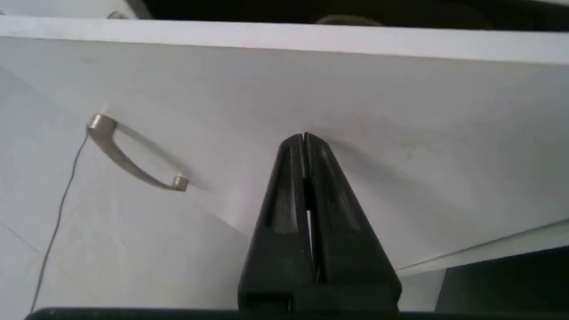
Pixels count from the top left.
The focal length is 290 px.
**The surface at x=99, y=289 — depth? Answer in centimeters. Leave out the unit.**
93.8

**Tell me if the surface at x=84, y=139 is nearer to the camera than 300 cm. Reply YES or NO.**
YES

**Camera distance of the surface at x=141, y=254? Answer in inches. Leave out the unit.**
38.2

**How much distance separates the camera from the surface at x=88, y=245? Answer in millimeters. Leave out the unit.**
1010

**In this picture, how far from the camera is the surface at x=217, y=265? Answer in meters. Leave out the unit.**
0.918

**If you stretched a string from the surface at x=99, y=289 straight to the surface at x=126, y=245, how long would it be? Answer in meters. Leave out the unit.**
0.151

